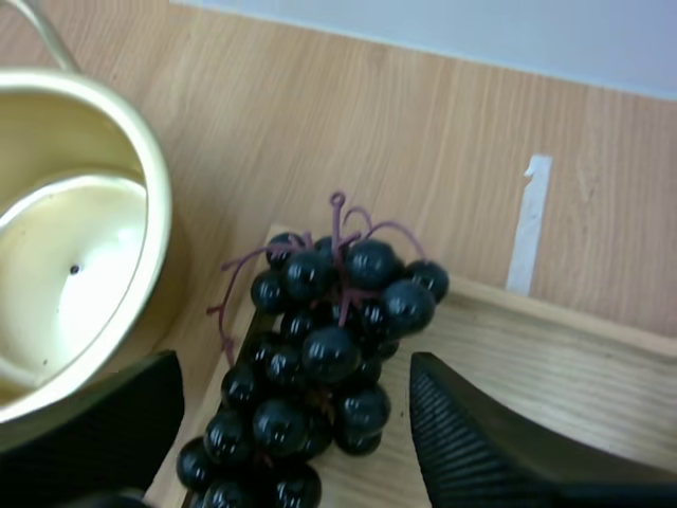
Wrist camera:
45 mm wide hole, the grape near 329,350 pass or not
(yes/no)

Yes

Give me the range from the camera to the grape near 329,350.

144 mm, roughly.

